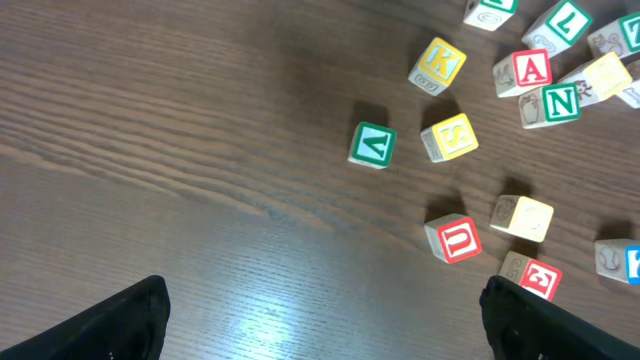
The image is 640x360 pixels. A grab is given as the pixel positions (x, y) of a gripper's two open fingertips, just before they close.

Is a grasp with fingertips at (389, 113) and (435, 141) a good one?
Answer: No

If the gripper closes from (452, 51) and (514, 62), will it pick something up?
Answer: No

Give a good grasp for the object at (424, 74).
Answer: [[405, 54], [457, 88]]

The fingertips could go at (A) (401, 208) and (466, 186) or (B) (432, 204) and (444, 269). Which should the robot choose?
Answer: B

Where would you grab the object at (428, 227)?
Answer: [[406, 246], [481, 210]]

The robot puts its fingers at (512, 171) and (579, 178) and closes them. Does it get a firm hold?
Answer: No

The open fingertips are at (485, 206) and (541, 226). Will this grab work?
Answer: Yes

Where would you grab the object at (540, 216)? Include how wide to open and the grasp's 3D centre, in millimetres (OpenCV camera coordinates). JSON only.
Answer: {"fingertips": [[513, 243], [530, 196]], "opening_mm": 44, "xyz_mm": [174, 34, 280]}

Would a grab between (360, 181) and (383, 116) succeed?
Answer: Yes

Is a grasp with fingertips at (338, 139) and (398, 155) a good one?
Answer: Yes

